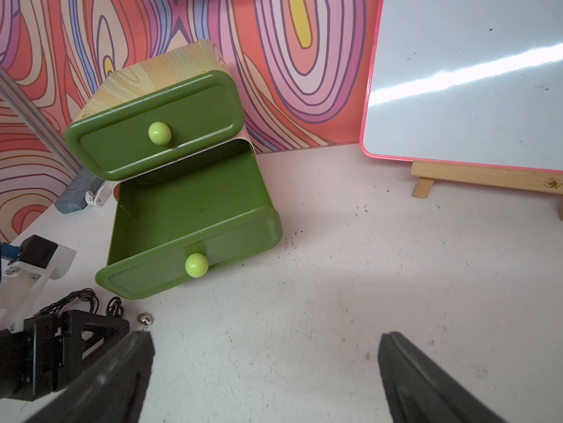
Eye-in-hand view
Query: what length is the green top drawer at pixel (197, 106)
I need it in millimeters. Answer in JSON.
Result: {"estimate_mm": 201}
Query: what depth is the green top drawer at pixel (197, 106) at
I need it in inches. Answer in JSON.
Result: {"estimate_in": 11.1}
